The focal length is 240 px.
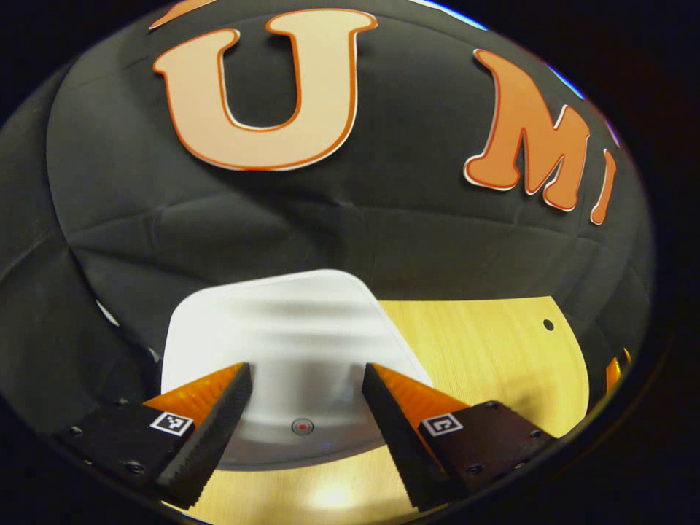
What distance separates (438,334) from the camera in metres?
0.572

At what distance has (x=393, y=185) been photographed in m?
0.339

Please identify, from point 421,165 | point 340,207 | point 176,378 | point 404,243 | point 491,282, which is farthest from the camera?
point 491,282

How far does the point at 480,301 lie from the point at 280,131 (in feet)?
2.388

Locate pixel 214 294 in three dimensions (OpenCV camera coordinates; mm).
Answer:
(-148, 41, 223)

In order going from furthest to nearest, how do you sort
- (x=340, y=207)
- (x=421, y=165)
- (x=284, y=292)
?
(x=340, y=207) > (x=421, y=165) > (x=284, y=292)

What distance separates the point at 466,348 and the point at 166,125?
0.852 meters

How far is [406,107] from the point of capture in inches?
9.55

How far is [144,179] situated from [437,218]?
52.6cm

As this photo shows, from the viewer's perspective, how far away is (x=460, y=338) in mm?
562

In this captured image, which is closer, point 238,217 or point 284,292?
point 284,292

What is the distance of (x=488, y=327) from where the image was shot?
587mm

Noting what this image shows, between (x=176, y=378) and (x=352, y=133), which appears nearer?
(x=176, y=378)

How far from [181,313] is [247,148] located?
27.0cm

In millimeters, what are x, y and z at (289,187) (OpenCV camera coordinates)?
(-91, -135, 341)

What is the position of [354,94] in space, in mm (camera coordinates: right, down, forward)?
(20, -241, 225)

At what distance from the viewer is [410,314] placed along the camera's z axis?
61.2 centimetres

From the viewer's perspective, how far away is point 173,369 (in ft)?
0.460

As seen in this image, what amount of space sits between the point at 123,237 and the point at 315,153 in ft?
1.392

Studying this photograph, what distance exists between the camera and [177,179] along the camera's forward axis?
0.295 metres

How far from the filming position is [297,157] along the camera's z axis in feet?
0.964

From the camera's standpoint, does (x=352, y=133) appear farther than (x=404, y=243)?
No

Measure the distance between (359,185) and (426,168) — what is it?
0.362ft
